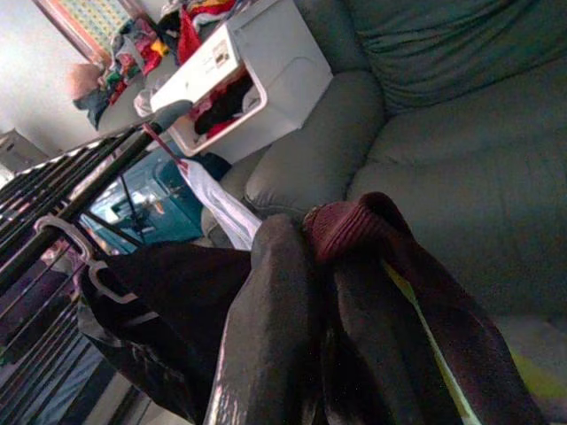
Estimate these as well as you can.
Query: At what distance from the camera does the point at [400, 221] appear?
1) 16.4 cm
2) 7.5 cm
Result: 2)
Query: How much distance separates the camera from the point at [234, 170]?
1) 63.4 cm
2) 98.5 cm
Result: 2)
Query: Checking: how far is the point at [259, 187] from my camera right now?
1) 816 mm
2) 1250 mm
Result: 1)
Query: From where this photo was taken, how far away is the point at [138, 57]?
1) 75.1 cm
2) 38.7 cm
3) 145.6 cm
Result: 3)
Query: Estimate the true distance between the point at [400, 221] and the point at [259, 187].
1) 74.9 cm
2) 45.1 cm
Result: 1)
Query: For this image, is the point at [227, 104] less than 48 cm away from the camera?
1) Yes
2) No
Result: 2)
